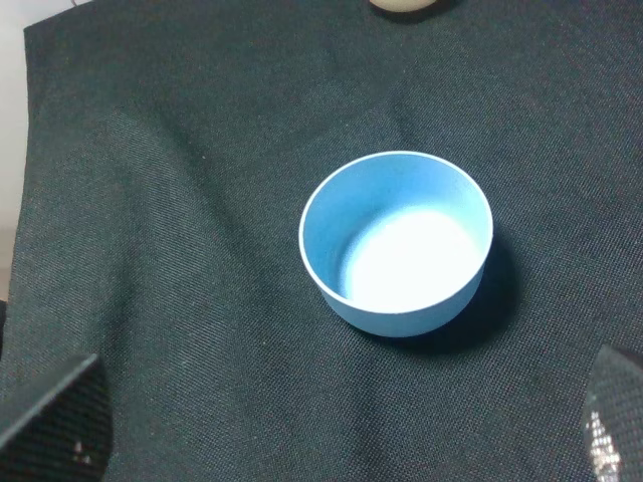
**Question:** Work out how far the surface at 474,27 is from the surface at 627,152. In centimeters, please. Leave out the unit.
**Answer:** 16.9

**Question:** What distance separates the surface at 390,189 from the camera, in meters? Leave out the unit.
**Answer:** 0.410

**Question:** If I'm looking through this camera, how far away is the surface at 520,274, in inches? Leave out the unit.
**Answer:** 15.3

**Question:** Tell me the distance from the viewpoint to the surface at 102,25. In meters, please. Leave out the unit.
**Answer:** 0.603

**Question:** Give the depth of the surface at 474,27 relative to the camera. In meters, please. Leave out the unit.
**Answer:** 0.514

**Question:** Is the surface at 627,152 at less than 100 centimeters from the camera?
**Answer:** yes

